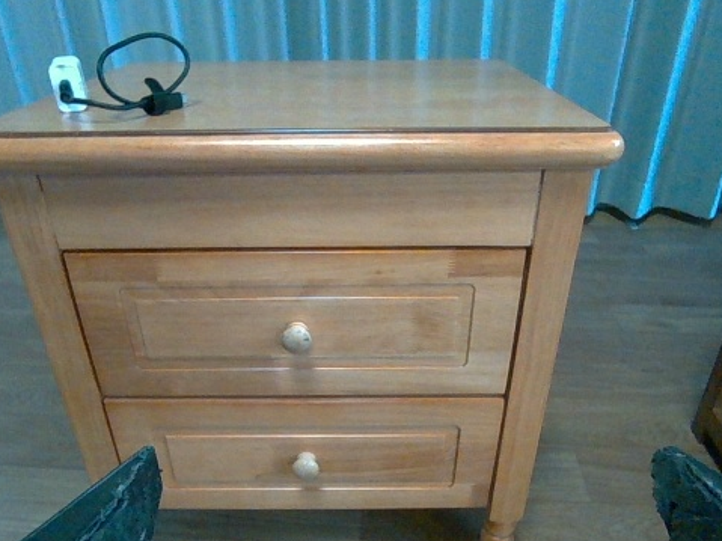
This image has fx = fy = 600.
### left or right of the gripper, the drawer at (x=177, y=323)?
Left

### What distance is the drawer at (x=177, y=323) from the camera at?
50.7 centimeters

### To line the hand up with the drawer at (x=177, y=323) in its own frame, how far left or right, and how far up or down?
Left by 15.4 centimeters; down by 18.2 centimeters

